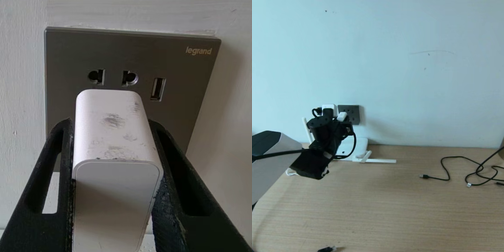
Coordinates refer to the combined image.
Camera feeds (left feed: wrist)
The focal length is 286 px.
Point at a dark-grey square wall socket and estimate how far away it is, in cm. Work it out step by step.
Location: (131, 58)
Opposite edges: (44, 82), (204, 94)
Apparent span = sqrt((204 - 44)^2 + (94 - 82)^2) = 160 px
True span: about 8.2 cm
Distance = focal length * true span / apparent span = 286 * 8.2 / 160 = 14.7 cm
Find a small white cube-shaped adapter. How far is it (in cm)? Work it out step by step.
Location: (112, 176)
Opposite edges: (72, 172), (162, 175)
Apparent span = sqrt((162 - 72)^2 + (175 - 172)^2) = 90 px
True span: about 2.7 cm
Distance = focal length * true span / apparent span = 286 * 2.7 / 90 = 8.6 cm
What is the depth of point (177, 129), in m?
0.160
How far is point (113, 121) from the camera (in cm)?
9.4
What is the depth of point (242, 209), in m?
0.212
